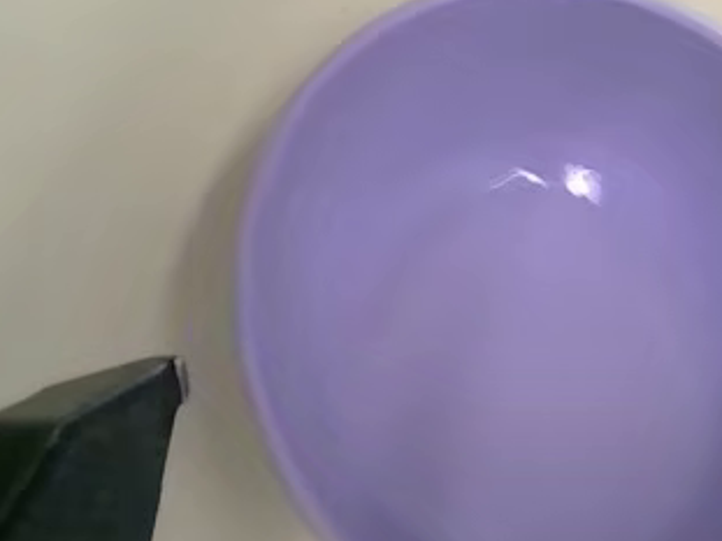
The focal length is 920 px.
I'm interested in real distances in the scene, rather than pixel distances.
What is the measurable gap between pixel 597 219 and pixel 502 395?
2.01 inches

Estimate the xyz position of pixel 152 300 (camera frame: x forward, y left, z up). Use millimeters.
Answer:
(211, 46, -7)

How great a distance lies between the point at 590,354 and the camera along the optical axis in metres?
0.21

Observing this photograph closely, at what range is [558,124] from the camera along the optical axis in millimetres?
217

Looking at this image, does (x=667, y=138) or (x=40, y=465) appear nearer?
(x=40, y=465)

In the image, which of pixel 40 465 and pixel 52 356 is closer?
pixel 40 465

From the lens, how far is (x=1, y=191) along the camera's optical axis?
0.21 m

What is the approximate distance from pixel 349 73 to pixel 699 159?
9.0cm

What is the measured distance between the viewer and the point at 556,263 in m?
0.22

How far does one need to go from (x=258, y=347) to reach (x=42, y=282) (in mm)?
64

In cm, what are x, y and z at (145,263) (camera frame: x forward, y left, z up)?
(21.4, 4.8, 0.1)

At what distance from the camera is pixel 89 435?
8.1 centimetres

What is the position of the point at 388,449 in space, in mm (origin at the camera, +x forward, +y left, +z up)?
(198, -6, -39)

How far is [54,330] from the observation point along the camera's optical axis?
0.676 ft

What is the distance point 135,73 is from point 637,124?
0.12 meters

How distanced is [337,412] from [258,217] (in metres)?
0.05

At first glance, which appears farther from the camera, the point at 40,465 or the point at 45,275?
the point at 45,275

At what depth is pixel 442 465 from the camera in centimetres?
20.0

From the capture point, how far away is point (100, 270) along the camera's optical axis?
0.21m

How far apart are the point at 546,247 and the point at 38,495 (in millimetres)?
166

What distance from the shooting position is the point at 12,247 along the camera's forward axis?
0.21m
